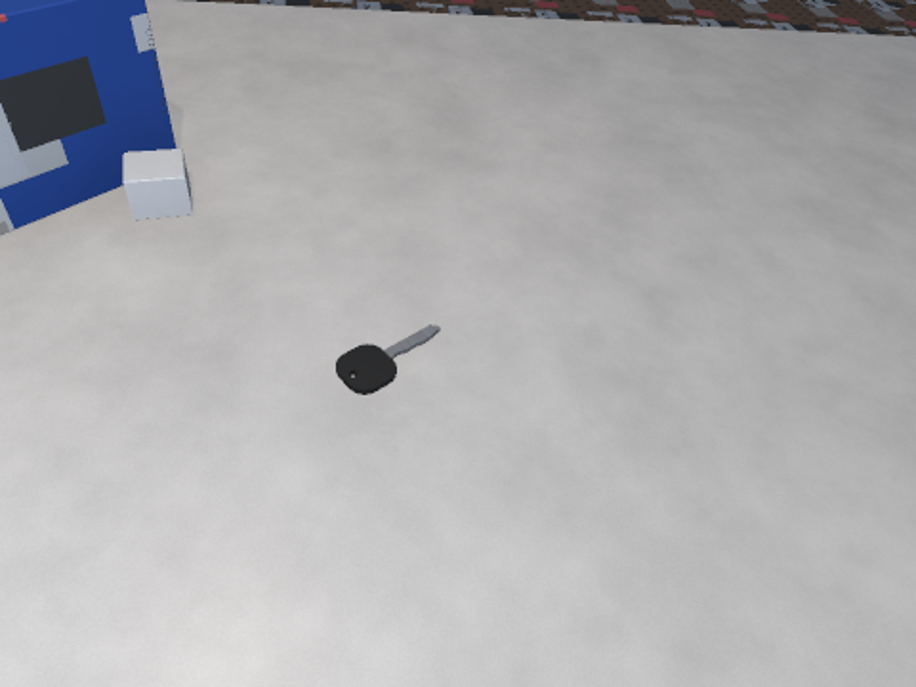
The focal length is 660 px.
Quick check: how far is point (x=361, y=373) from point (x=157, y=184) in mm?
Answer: 166
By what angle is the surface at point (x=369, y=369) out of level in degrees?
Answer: 0
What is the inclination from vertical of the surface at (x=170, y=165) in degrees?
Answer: 90
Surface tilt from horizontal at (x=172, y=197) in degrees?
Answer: 90
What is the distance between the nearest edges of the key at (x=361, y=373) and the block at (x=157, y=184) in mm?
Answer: 143
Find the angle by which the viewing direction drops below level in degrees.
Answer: 46
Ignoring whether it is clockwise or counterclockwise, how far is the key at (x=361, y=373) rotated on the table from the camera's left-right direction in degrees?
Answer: 42
